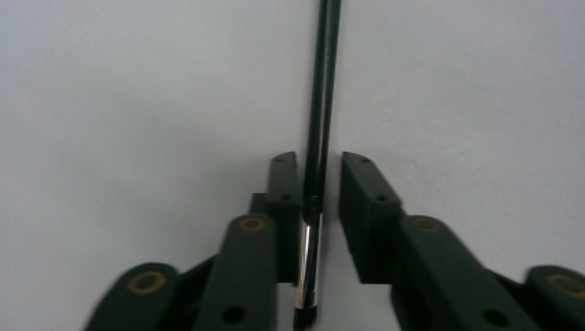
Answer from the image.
Camera-to-thin black rod seen at [324, 90] range, in inches? -> 4.3 inches
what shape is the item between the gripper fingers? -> It's long, thin and straight, like a rod.
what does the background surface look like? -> It's a plain, pale greyish-white surface.
What depth would a depth sensor at the camera report for the surface at [413, 98], in inches? -> 4.4 inches
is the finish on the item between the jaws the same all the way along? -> No, most of it is dark, with a shiny silver section near the bottom of the view.
Compared to the surface at [351, 218], how much farther from the lens is the surface at [88, 66], in inches? -> 1.2 inches
What depth would a depth sensor at the camera report for the surface at [60, 40], in inches? -> 4.5 inches
